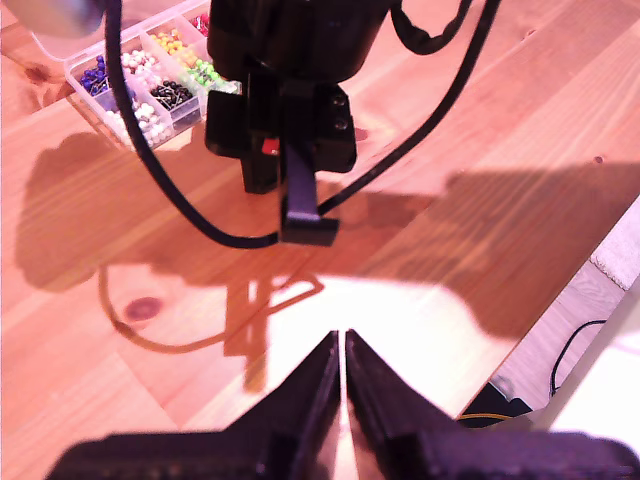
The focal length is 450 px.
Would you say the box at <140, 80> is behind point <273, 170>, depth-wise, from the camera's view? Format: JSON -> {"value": true}
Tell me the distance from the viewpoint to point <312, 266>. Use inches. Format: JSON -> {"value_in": 9.5}
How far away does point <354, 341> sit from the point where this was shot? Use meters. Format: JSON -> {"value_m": 0.122}
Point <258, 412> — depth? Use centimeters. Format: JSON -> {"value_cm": 8.6}
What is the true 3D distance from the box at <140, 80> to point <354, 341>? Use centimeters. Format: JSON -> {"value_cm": 21.7}
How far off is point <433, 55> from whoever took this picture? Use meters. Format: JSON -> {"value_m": 0.321}
